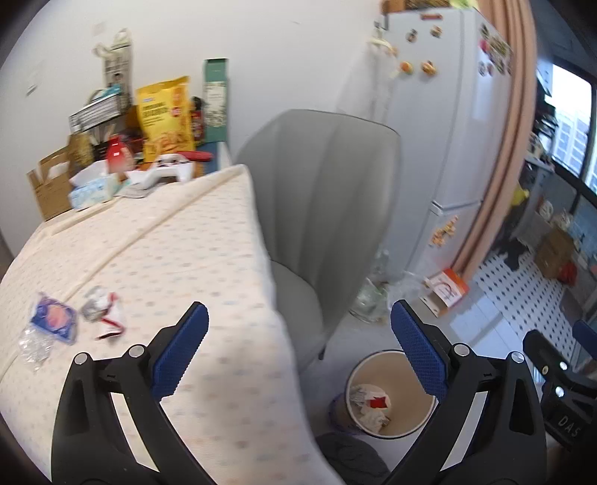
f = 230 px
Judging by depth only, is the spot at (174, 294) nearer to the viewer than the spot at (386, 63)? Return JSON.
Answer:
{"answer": true}
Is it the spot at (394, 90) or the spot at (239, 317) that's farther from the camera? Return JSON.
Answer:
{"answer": "spot at (394, 90)"}
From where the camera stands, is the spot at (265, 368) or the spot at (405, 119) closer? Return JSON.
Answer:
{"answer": "spot at (265, 368)"}
